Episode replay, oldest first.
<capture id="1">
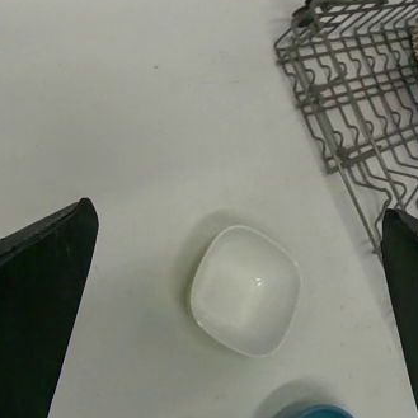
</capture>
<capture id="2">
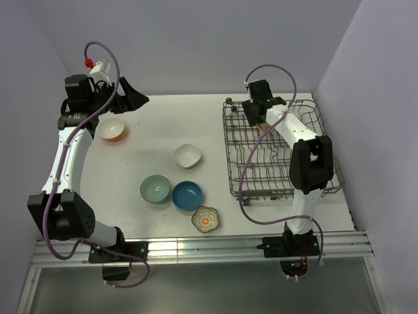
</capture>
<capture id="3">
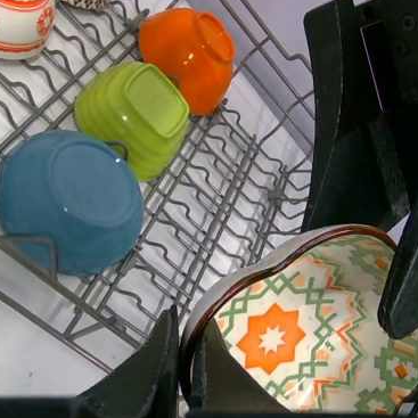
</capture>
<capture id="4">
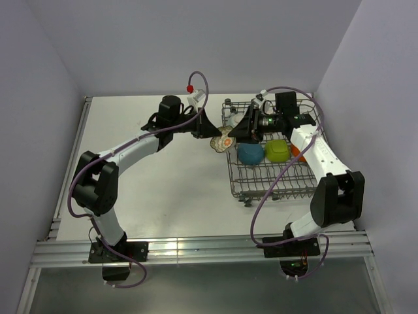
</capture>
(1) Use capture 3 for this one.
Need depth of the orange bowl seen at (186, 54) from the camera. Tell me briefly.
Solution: About 43.6 centimetres.
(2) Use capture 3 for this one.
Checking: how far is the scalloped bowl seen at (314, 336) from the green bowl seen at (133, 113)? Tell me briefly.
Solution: roughly 27.3 centimetres
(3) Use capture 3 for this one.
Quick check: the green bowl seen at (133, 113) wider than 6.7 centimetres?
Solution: yes
